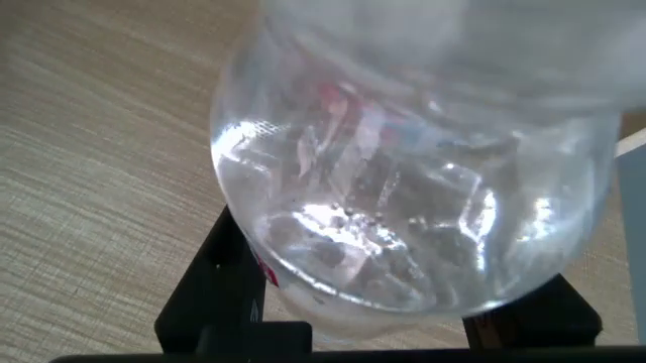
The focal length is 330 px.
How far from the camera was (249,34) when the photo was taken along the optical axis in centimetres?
24.9

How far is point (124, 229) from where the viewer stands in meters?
0.184

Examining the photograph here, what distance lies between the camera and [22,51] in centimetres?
20.5

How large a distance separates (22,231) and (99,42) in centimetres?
13.0

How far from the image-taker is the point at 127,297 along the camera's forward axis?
17.0 centimetres

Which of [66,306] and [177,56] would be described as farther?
[177,56]

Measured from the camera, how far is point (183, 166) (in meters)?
0.205

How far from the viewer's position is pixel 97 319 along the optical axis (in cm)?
16.4

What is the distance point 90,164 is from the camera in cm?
19.3

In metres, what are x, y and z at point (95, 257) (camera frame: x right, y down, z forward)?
(-0.121, 0.041, 0.175)

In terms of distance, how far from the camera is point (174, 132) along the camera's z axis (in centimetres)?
21.3

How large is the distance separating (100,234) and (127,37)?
0.138 meters

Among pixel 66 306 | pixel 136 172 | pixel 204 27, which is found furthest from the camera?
pixel 204 27

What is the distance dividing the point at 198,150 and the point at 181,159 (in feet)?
0.039

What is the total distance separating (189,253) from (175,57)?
13.9 centimetres

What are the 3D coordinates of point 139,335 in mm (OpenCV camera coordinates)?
(-92, 78, 165)

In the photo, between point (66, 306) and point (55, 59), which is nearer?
point (66, 306)

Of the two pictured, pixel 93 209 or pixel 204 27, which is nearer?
pixel 93 209

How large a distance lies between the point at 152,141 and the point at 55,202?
0.200 ft

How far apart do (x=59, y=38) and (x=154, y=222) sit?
0.142m

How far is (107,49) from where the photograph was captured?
22.1 cm

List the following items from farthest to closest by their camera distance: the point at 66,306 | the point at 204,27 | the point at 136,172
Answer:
the point at 204,27, the point at 136,172, the point at 66,306

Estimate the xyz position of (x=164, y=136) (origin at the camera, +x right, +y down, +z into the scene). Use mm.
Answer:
(-101, -28, 210)
